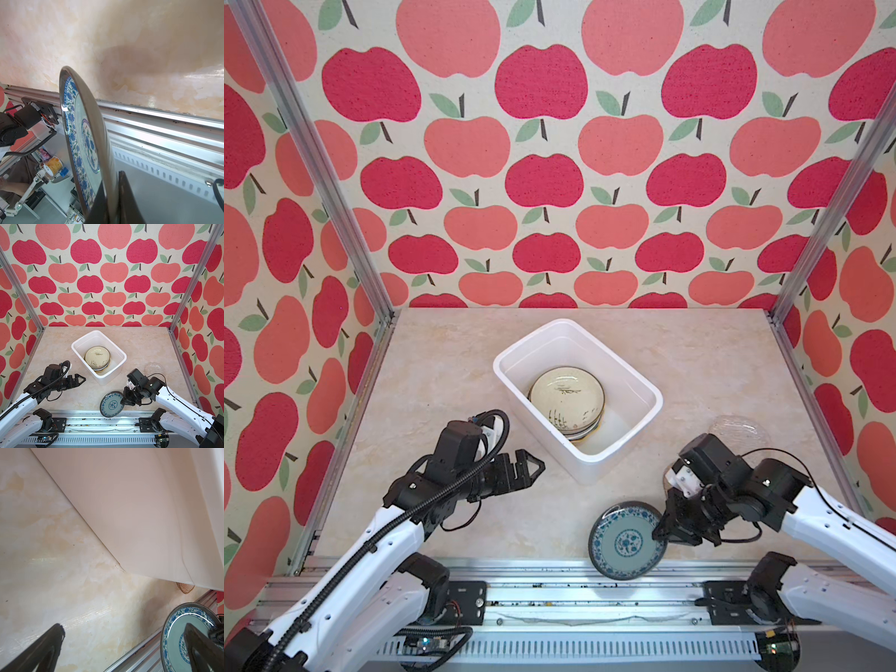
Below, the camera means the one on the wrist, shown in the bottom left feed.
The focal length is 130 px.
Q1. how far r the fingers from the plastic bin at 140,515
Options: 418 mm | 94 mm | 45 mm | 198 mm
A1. 94 mm

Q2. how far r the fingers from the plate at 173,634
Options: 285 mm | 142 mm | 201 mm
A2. 201 mm

